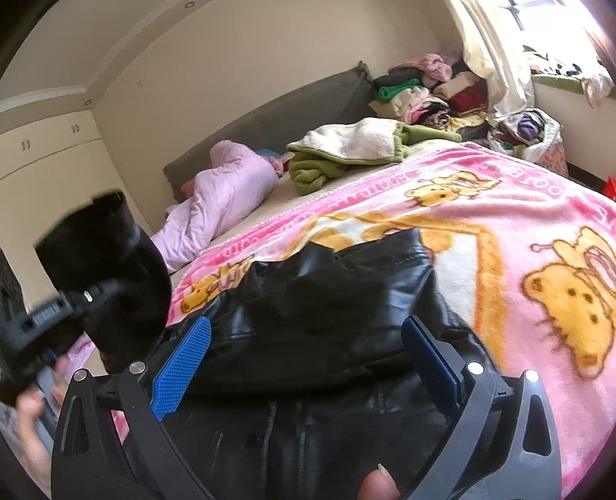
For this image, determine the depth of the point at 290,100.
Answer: 172.3 cm
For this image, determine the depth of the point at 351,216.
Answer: 52.0 cm
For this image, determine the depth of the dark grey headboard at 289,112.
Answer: 174.9 cm
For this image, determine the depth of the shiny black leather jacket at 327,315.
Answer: 25.7 cm
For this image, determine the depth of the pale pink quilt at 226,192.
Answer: 95.2 cm
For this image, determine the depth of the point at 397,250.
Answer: 28.8 cm
